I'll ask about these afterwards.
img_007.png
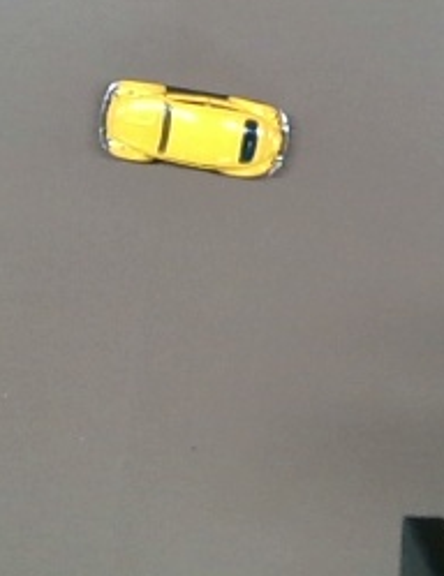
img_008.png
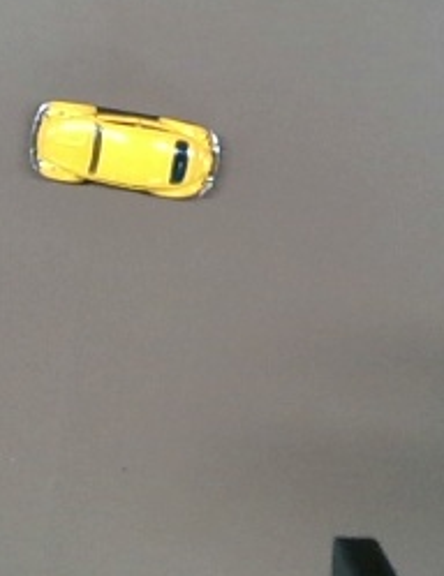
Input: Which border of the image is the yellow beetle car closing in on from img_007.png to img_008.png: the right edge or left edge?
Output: Left edge
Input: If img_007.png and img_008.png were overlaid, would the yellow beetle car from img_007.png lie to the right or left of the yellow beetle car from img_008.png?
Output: Right
